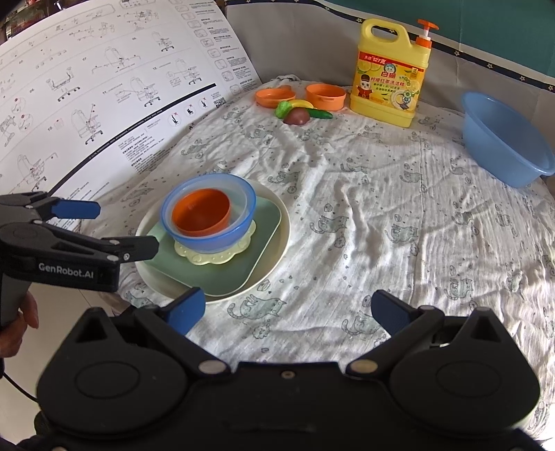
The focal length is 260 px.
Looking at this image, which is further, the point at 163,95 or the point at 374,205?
the point at 163,95

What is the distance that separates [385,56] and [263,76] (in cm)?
44.8

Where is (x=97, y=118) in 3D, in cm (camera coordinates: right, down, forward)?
(-37.0, -21.4, 36.5)

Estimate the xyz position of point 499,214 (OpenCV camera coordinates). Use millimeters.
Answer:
(368, -26, 337)

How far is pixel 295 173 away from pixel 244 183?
117mm

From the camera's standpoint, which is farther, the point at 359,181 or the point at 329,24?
the point at 329,24

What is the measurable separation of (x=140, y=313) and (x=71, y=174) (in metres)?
0.443

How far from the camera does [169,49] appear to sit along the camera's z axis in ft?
1.553

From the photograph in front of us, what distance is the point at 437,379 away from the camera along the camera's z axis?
0.046 meters

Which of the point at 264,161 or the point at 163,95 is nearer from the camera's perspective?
the point at 264,161

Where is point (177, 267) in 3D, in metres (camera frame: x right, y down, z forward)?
(-0.120, 0.041, 0.262)

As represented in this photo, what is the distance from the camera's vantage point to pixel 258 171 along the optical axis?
15.08 inches

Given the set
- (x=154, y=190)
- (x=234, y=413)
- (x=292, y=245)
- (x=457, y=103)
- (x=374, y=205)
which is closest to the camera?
(x=234, y=413)

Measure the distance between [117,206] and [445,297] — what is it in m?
0.476

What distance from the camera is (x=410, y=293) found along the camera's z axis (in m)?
0.256

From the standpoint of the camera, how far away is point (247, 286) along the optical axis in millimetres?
244

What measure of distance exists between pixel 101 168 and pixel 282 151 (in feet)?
1.111

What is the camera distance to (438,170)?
1.319 feet

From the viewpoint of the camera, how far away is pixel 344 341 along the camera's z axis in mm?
220

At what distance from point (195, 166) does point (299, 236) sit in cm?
22.1

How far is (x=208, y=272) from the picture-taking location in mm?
259

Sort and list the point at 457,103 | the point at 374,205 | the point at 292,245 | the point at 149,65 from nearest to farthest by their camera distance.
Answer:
the point at 292,245, the point at 374,205, the point at 149,65, the point at 457,103

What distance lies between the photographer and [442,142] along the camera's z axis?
0.454 metres
